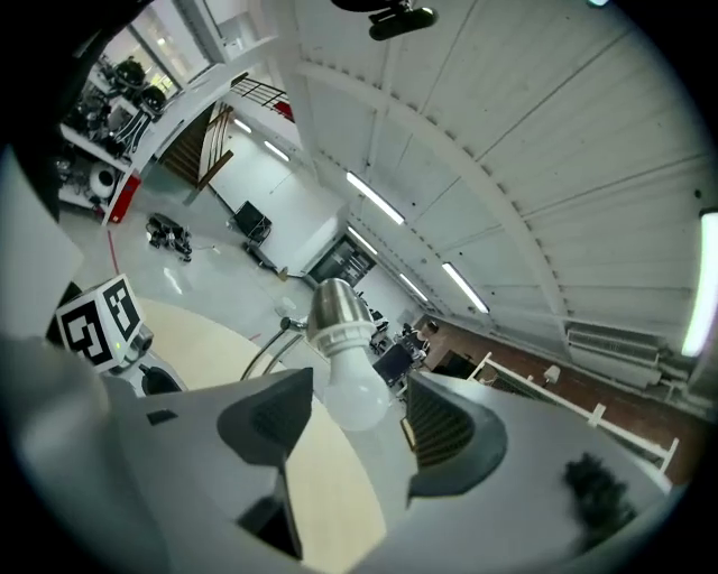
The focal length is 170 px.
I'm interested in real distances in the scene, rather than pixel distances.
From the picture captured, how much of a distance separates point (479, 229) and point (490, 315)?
2.64 meters

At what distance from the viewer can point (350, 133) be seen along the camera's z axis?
2.11 m

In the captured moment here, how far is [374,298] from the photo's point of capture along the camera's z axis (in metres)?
5.22

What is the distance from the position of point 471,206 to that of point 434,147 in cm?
88.3

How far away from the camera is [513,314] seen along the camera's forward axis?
267.7 cm

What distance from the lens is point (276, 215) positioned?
4081mm

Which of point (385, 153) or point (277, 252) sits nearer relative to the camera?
point (385, 153)

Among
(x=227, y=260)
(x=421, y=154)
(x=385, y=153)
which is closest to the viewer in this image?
(x=421, y=154)

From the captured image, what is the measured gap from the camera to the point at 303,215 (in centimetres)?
413.2

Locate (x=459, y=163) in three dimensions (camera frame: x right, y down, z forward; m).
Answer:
(0.940, -1.223, 1.283)

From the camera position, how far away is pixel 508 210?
51.48 inches

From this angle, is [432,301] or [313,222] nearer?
[313,222]

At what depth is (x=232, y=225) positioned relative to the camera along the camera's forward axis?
3.38m

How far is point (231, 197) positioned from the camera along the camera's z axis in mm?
3867

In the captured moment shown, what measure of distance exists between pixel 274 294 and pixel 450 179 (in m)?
3.56

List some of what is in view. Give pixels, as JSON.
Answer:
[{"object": "bulb", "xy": [355, 390]}]

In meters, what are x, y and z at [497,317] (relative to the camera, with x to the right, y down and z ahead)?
(3.139, 0.673, 3.294)

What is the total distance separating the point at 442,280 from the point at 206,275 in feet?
15.81
